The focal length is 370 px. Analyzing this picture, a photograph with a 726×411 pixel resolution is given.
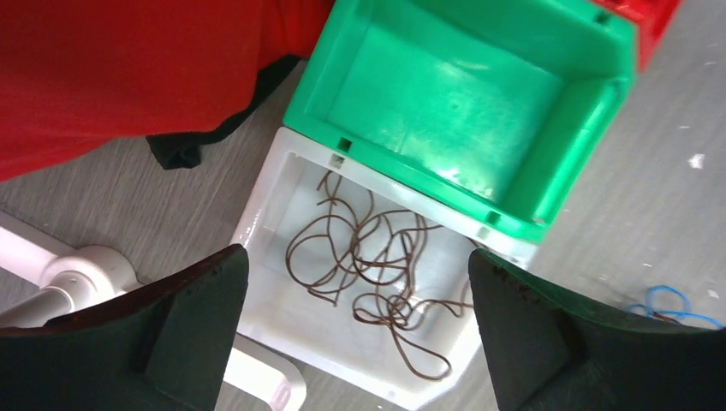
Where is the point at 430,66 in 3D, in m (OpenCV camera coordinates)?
(0.047, -0.099, 0.259)

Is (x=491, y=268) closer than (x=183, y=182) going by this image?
Yes

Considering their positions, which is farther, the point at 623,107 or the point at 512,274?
the point at 623,107

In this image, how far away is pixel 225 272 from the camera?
12.4cm

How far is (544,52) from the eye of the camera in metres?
0.227

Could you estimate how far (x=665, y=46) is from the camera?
0.255 m

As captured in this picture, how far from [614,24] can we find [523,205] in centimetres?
11.2

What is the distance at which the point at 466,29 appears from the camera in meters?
0.246

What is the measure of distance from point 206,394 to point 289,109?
0.136 metres

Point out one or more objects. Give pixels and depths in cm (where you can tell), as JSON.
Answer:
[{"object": "loose brown strand", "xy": [395, 318]}, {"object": "green bin", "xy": [444, 86], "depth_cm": 26.2}, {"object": "red shirt", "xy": [111, 68]}, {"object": "white bin", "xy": [267, 201], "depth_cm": 20.6}]

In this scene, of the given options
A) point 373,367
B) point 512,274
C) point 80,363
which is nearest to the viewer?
point 80,363

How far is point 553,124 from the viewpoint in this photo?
253 mm

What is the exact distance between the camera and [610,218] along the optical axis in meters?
0.278

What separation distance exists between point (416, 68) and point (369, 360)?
0.199 metres

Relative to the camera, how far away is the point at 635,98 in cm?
26.2

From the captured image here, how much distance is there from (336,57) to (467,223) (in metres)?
0.112

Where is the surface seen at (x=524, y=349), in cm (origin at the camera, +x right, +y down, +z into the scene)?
(4.3, 3.7, 9.7)

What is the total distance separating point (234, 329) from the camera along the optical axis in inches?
5.19
